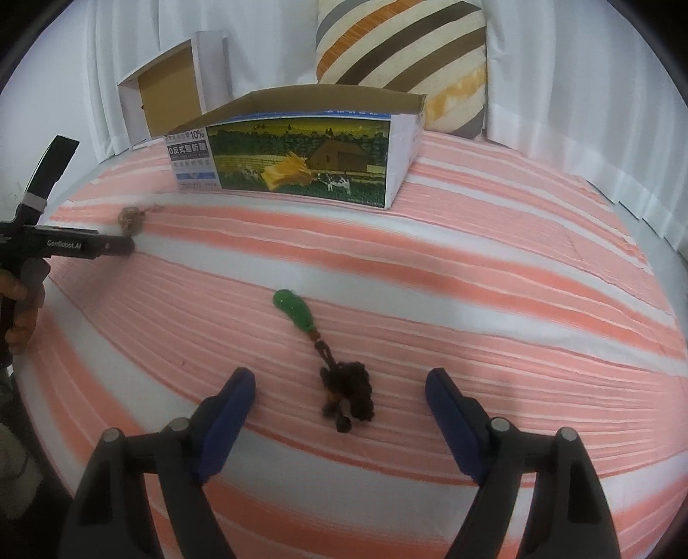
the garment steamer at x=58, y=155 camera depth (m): no garment steamer visible
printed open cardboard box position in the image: x=300, y=155
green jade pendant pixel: x=295, y=311
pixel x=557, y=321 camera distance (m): 0.134
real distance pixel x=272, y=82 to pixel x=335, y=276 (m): 0.616
